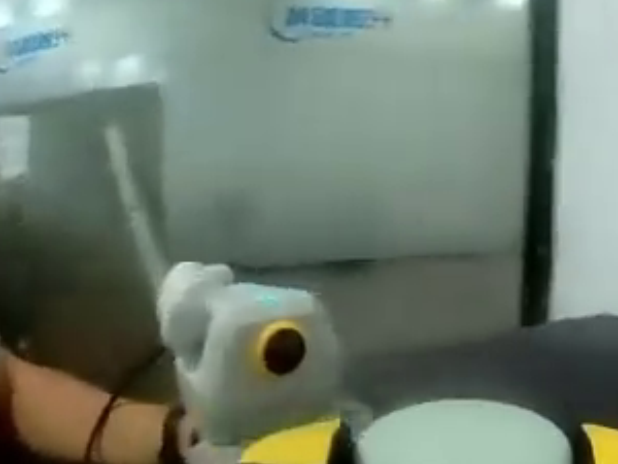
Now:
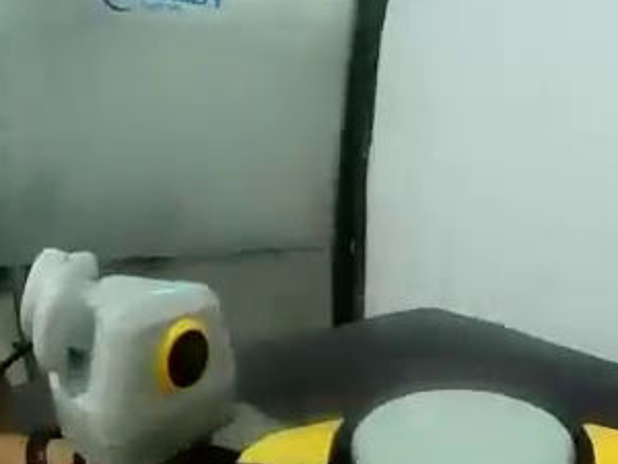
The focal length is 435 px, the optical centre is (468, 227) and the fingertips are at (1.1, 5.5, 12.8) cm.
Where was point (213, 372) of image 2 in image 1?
[311, 364]
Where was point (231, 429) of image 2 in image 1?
[326, 413]
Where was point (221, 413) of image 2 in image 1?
[321, 398]
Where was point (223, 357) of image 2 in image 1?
[324, 352]
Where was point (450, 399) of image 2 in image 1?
[450, 408]
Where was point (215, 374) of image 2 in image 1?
[314, 366]
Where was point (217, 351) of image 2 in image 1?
[316, 347]
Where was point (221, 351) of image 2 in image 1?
[322, 347]
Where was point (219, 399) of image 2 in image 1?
[319, 386]
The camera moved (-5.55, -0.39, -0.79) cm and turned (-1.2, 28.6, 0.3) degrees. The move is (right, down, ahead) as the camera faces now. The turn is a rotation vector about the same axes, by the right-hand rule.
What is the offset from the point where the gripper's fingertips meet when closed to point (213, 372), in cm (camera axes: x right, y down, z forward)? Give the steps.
Same point in image 1: (311, 364)
Lens distortion: too large to triangulate
Depth ≈ 13.7 cm
Right of the camera ≈ -9.6 cm
Down from the camera ≈ 5.5 cm
Offset = (right, down, depth) − fingertips = (-9.6, 5.5, 13.7) − (1.1, 5.5, 12.8) = (-10.7, 0.0, 0.9) cm
Is that point where the fingertips would close? no
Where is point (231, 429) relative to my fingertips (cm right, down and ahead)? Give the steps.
Same point in image 1: (326, 413)
Lens distortion: too large to triangulate
Depth ≈ 15.0 cm
Right of the camera ≈ -10.0 cm
Down from the camera ≈ 8.6 cm
Offset = (right, down, depth) − fingertips = (-10.0, 8.6, 15.0) − (1.1, 5.5, 12.8) = (-11.1, 3.1, 2.2) cm
Is that point where the fingertips would close? no
